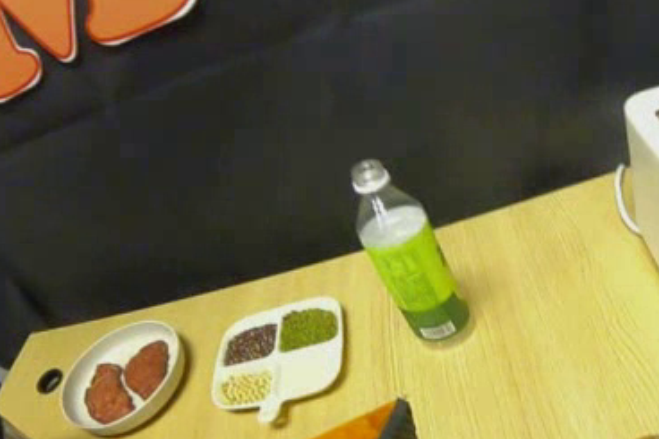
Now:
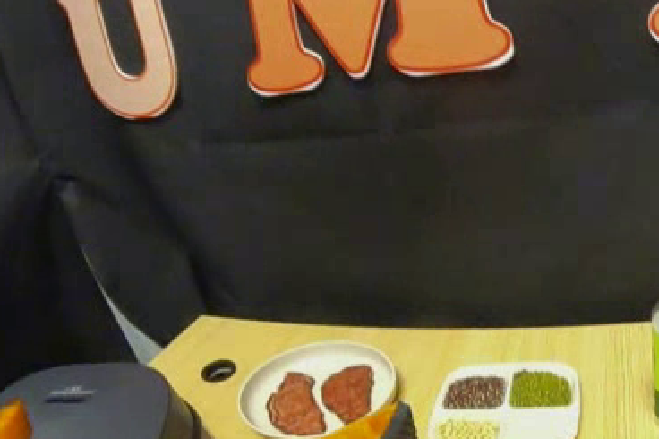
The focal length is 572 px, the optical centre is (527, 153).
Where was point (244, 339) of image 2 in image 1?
[65, 345]
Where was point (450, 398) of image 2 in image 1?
[229, 355]
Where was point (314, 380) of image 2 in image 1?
[119, 367]
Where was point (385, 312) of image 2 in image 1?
[177, 285]
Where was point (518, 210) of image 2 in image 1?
[248, 153]
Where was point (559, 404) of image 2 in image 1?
[324, 339]
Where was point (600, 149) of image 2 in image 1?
[303, 74]
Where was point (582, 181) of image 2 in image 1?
[297, 110]
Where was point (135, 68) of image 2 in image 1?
out of view
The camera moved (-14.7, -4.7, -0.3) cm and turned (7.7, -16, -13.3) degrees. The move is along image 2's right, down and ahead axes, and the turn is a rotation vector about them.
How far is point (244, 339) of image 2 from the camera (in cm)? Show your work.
Same point in image 1: (65, 345)
Lens distortion: too large to triangulate
Depth ≈ 77.2 cm
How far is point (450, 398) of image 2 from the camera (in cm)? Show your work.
Same point in image 1: (229, 355)
Lens distortion: too large to triangulate
Depth ≈ 59.6 cm
